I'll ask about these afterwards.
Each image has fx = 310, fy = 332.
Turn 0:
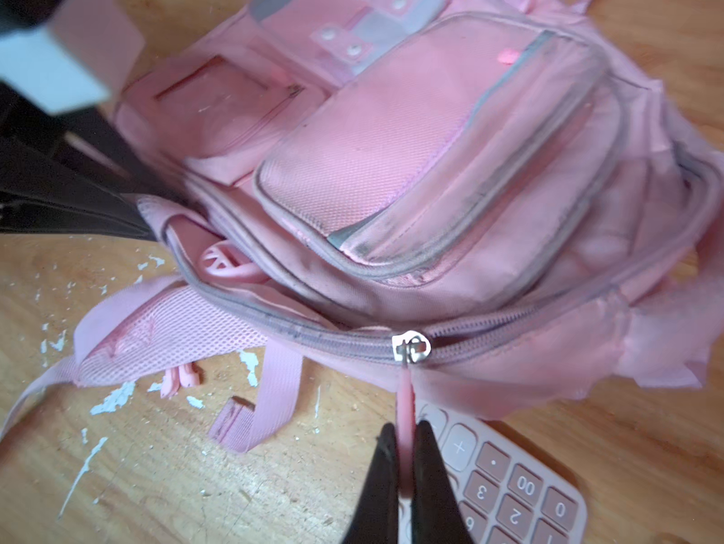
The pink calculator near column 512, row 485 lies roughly 0.138 meters from the fingertips.
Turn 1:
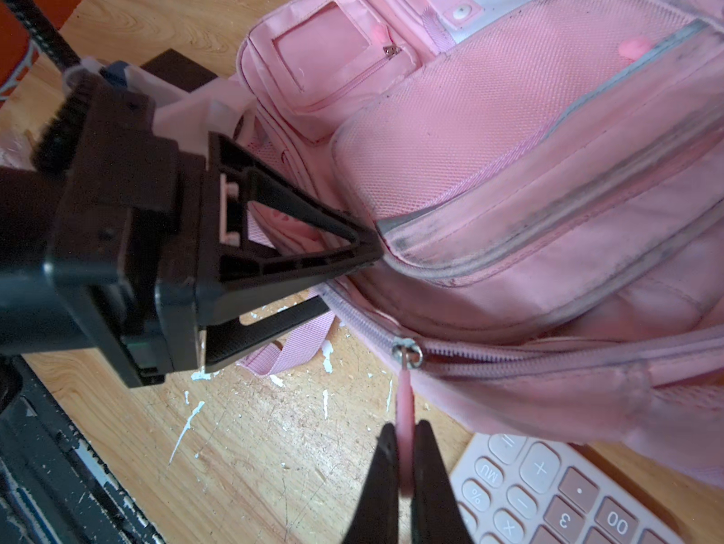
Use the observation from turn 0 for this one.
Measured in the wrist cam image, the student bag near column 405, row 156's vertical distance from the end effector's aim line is 0.061 meters up.
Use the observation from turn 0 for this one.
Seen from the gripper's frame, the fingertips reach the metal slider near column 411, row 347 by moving 0.003 meters to the right, 0.006 meters up and 0.031 meters forward.
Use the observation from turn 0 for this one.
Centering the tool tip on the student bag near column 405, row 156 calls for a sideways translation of 0.002 meters to the right.
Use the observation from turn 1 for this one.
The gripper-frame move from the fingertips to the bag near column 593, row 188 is 0.089 meters to the right, 0.052 meters up and 0.078 meters forward.
